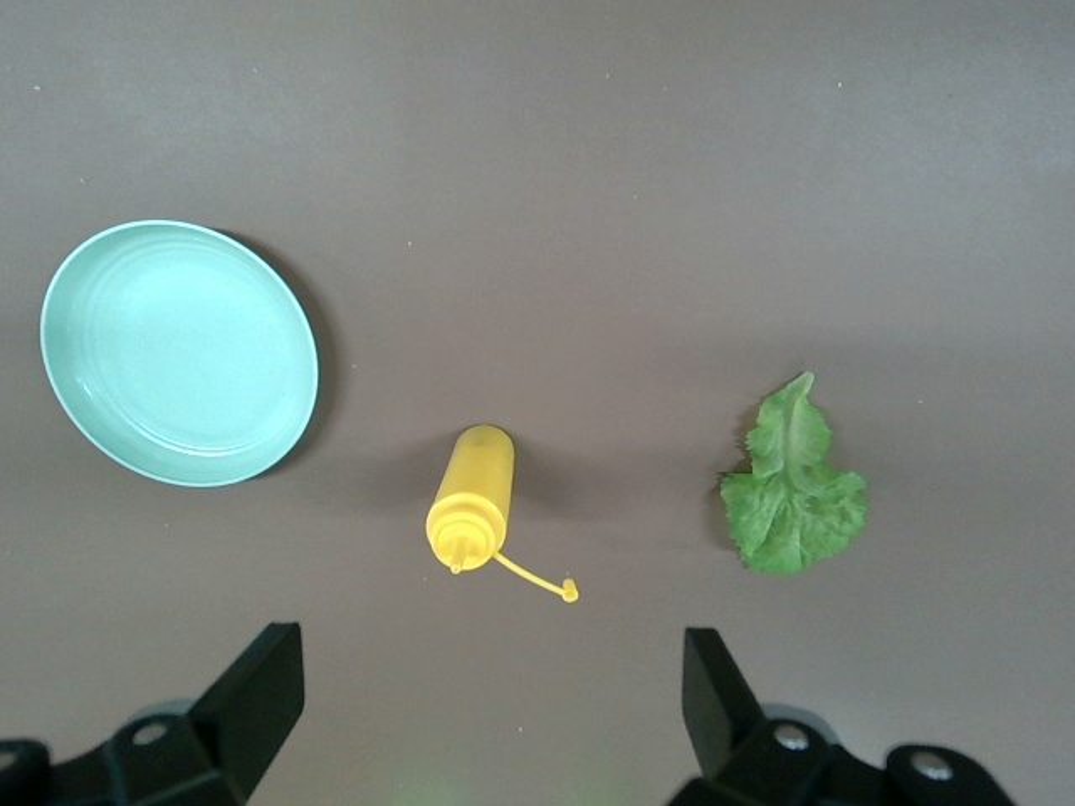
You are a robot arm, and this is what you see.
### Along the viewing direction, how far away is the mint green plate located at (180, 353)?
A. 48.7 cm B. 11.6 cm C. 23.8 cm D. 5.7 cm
A

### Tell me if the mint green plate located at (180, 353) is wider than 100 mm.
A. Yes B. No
A

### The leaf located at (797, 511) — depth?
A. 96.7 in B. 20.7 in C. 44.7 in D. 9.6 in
B

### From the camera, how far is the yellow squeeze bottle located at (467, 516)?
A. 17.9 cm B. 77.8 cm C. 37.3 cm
C

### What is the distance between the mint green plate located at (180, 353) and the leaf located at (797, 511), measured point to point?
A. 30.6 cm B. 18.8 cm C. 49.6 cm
C

